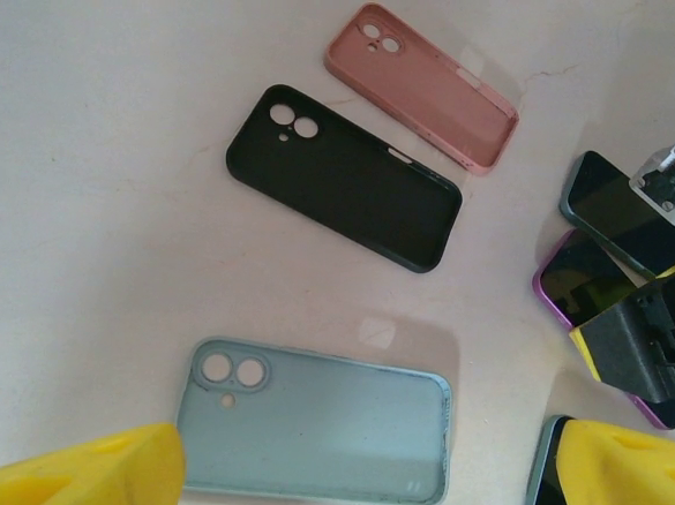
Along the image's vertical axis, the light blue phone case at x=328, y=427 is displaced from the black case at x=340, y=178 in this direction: down.
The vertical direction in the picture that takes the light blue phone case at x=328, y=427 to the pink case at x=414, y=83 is up.
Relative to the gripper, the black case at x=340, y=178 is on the left.
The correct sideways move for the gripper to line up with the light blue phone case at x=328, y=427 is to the left.
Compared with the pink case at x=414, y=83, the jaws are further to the left in the image.
